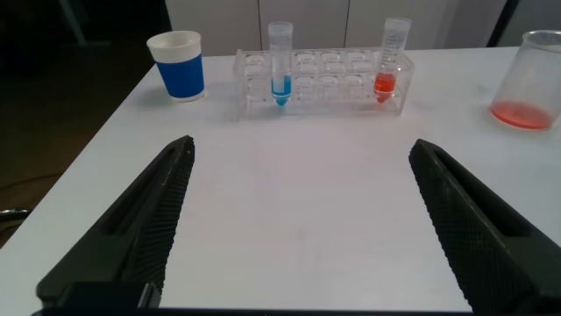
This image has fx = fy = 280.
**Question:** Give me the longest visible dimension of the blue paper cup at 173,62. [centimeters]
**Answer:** 10.8 centimetres.

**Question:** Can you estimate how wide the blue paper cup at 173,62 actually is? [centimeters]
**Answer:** 6.4 centimetres.

